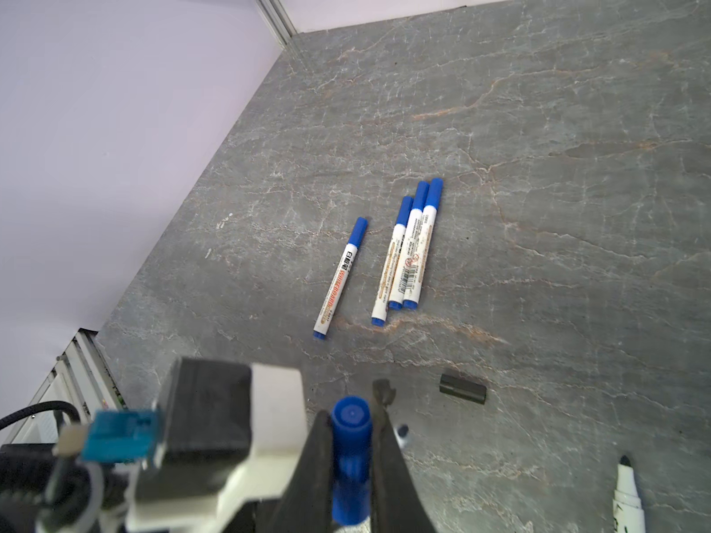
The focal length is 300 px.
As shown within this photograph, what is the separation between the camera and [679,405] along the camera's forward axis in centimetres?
19.6

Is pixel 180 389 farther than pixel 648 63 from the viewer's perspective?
No

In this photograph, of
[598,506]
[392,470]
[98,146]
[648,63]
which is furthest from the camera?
[98,146]

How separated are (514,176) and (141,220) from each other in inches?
24.60

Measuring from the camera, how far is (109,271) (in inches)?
21.65

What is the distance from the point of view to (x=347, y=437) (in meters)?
0.081

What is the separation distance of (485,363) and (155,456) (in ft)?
0.770

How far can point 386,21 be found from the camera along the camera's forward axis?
0.502 m

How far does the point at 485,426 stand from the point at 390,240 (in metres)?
0.182

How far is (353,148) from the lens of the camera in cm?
41.7

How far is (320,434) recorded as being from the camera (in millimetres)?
81

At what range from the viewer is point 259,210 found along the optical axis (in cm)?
46.0

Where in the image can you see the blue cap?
[351, 460]

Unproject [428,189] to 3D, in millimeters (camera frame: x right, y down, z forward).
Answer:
(79, -79, 327)

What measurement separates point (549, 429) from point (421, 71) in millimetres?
419

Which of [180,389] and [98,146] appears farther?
[98,146]

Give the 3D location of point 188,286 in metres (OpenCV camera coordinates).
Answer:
(-0.263, 0.029, 0.465)

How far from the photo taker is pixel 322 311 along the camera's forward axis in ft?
1.057
